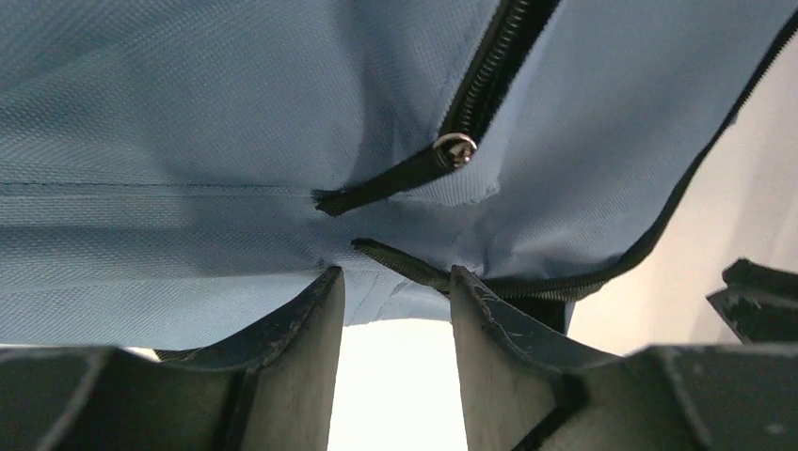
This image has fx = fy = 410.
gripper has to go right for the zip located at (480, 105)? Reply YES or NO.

YES.

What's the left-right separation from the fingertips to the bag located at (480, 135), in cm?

For the bag located at (480, 135): 2.4 cm right.

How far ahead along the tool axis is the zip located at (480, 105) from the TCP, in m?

0.014 m or so.

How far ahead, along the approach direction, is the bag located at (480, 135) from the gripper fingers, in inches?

Estimated 0.5 in.

